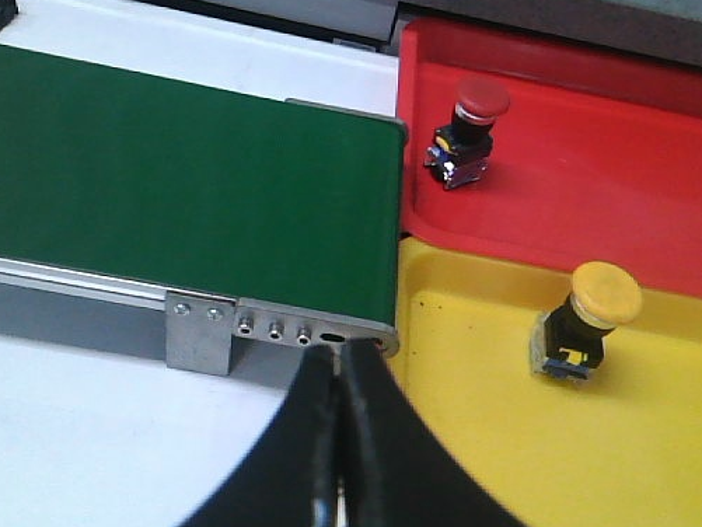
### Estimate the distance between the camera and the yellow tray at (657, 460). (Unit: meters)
0.383 m.

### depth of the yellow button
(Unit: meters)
0.360 m.

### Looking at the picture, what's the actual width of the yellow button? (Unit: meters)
0.036 m.

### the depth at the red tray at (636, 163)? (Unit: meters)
0.553 m.

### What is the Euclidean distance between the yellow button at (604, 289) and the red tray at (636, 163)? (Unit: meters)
0.231 m.

